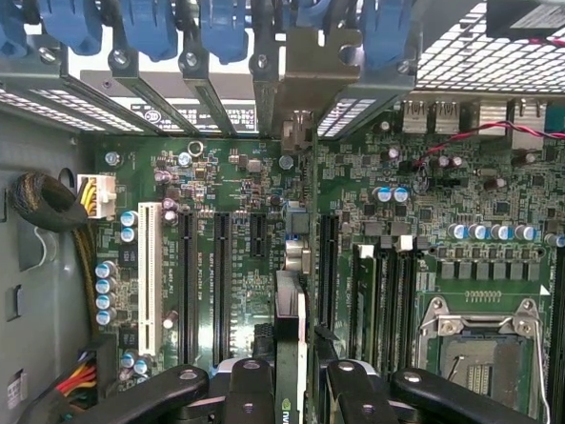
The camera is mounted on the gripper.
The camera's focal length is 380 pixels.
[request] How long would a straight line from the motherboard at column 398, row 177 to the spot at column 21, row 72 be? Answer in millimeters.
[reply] approximately 185 mm
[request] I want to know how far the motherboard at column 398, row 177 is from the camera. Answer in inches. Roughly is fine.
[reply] approximately 9 in
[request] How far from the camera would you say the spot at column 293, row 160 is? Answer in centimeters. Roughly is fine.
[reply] approximately 22 cm
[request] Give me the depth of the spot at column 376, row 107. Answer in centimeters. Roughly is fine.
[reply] approximately 14 cm
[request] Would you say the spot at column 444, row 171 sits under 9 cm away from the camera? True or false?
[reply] false
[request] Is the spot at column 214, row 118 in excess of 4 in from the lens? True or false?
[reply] true
